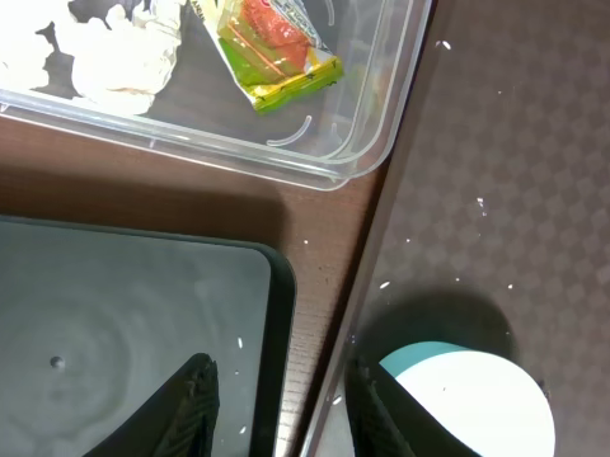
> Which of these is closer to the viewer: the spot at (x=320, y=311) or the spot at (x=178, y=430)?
the spot at (x=178, y=430)
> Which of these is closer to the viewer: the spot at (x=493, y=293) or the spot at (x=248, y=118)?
the spot at (x=248, y=118)
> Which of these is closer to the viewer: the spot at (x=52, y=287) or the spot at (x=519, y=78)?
the spot at (x=52, y=287)
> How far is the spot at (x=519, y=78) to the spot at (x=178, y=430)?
296 mm
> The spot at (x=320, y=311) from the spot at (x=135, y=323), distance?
117 mm
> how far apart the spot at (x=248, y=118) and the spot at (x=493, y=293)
200 mm
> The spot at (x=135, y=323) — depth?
249 mm
